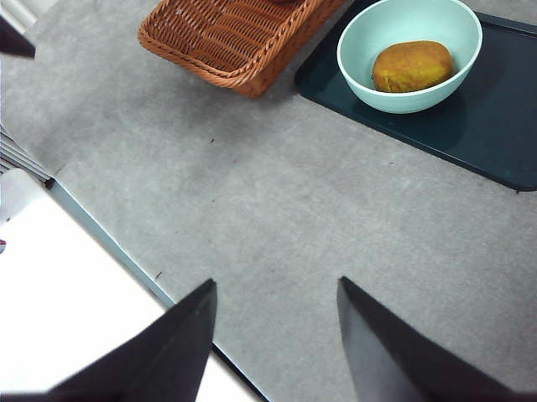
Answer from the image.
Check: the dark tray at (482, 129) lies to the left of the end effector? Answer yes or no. No.
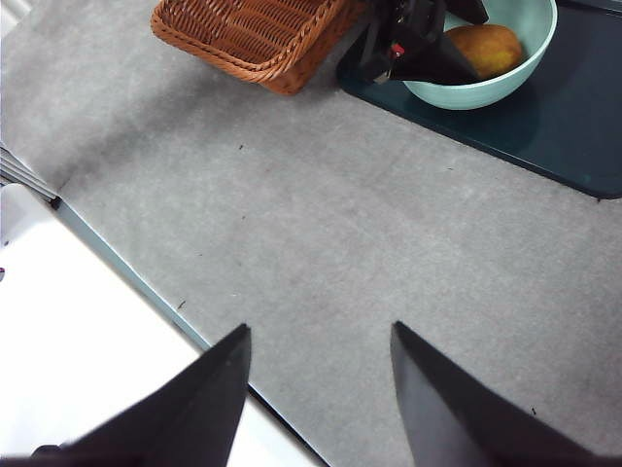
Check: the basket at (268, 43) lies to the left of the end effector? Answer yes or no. Yes.
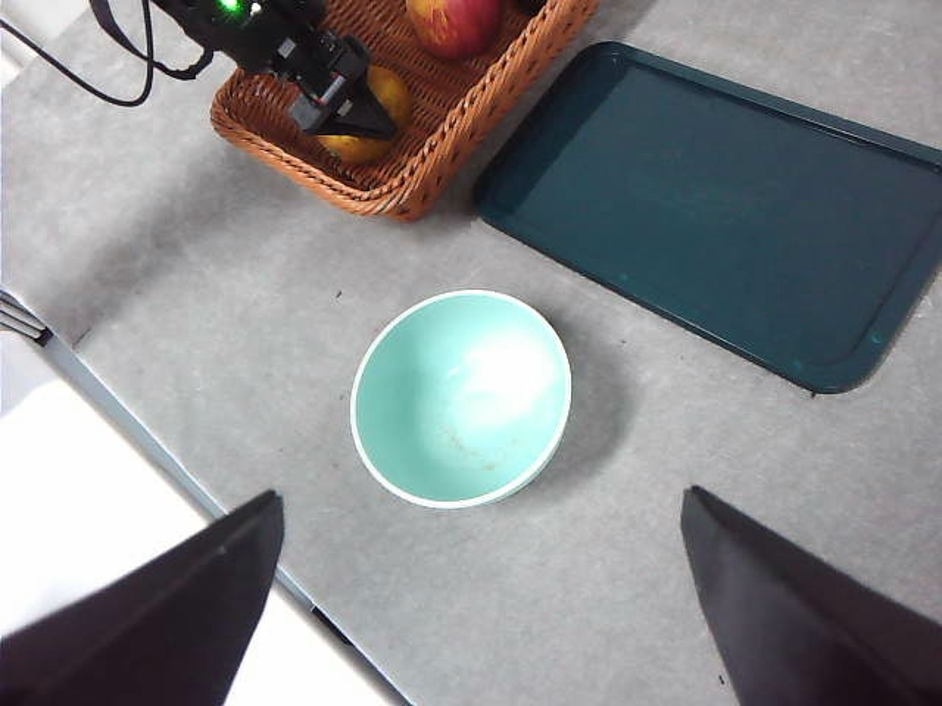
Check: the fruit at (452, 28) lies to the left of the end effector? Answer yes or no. Yes.
